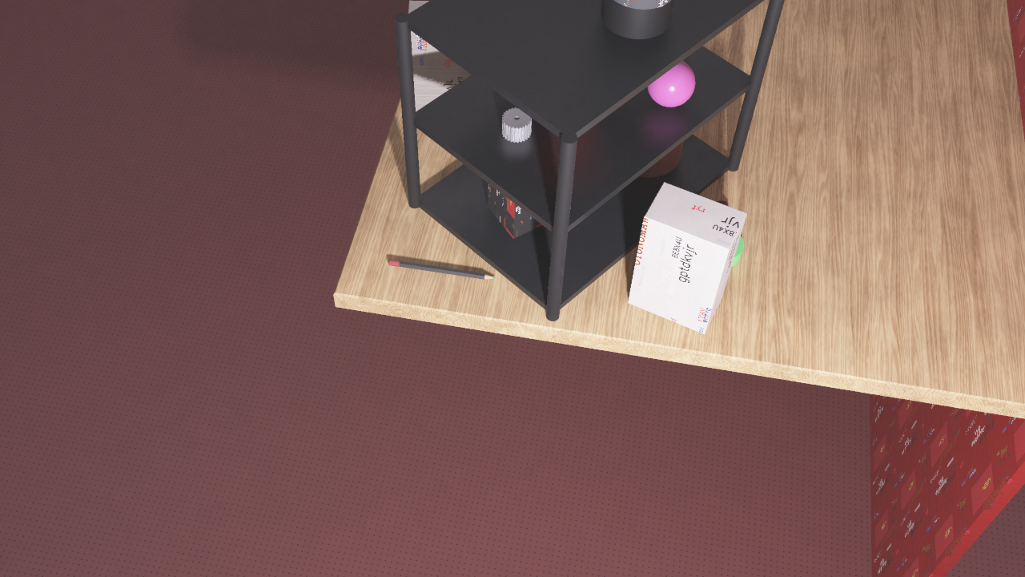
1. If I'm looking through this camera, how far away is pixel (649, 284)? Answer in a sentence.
The distance from the camera to pixel (649, 284) comes out to 132 cm.
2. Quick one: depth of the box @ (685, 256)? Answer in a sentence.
Along the camera's viewing axis, the box @ (685, 256) is 125 cm out.
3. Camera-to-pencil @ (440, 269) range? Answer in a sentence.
From the lens, the pencil @ (440, 269) is about 138 cm away.
